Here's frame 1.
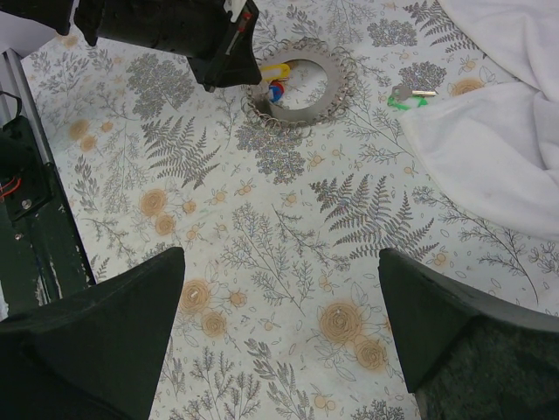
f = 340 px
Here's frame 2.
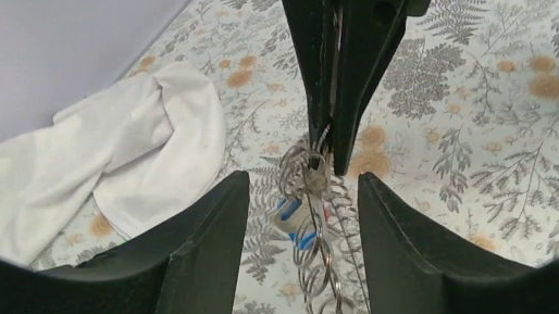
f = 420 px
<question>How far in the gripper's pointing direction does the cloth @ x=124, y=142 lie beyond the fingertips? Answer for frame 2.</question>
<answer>9.5 inches</answer>
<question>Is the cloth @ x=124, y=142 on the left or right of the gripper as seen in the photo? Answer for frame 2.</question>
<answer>left</answer>
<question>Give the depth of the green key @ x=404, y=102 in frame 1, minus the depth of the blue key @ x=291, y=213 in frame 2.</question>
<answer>9.4 inches</answer>
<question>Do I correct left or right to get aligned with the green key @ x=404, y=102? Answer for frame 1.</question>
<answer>right</answer>
